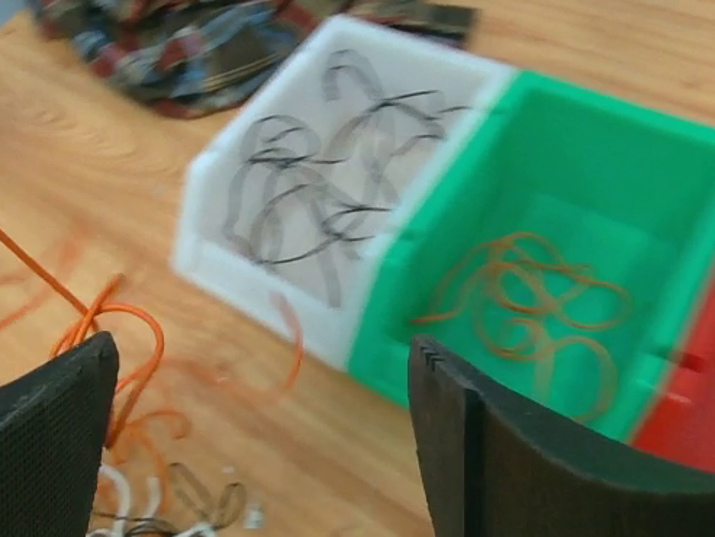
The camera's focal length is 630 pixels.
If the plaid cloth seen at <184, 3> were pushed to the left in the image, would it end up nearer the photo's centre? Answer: No
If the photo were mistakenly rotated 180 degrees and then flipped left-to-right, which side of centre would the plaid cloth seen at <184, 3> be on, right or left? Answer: Left
